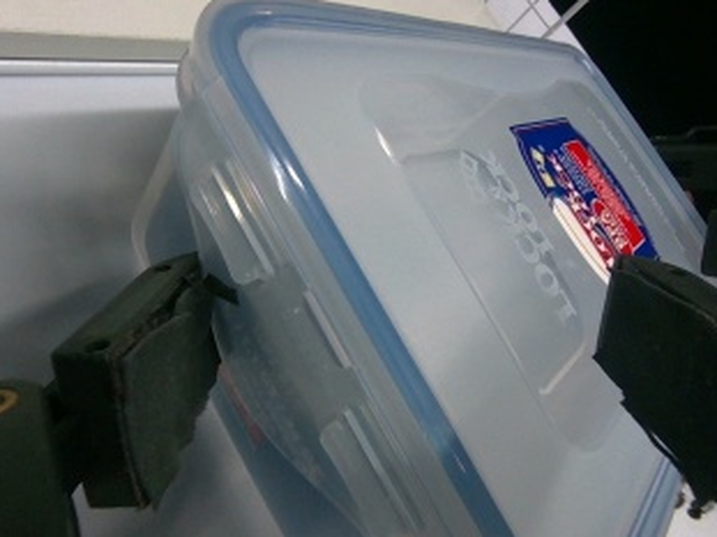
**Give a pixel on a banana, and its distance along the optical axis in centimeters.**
I don't see any banana in this image.

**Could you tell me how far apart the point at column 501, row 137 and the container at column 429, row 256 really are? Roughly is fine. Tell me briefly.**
5 cm or so.

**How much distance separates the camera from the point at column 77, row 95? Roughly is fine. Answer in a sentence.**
It's roughly 14 cm from the lens.

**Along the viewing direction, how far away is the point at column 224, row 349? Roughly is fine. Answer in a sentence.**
I'd estimate 9 cm.

